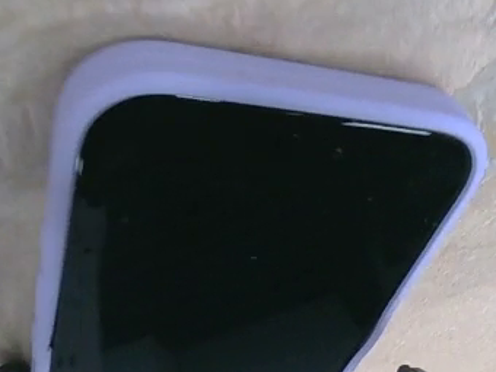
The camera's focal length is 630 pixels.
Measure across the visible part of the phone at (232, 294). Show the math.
True size: about 7.8 cm
Endpoints: (37, 275), (392, 310)
Size in the image = sqrt((392 - 37)^2 + (310 - 275)^2) = 357 px
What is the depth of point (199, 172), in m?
0.103
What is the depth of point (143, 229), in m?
0.111
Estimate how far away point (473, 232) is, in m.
0.146
